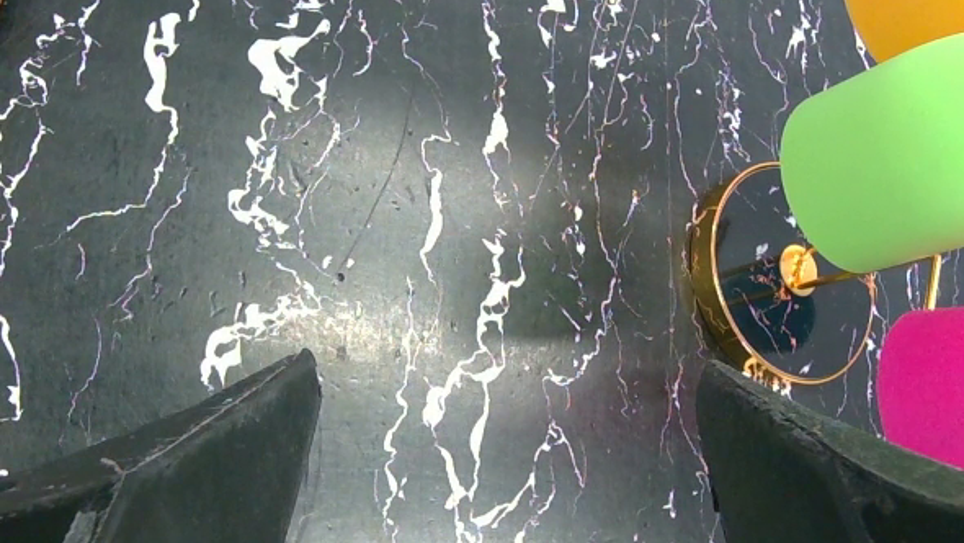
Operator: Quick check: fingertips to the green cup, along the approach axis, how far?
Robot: Approx. 9.7 cm
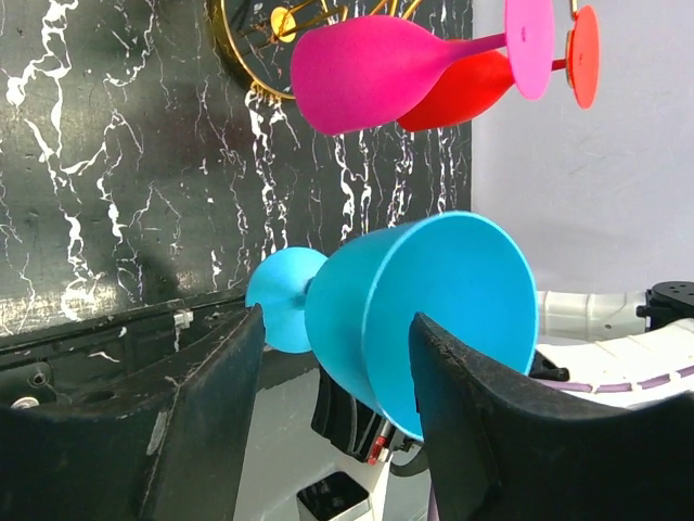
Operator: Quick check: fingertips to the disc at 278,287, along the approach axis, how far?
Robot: Approx. 9.1 cm
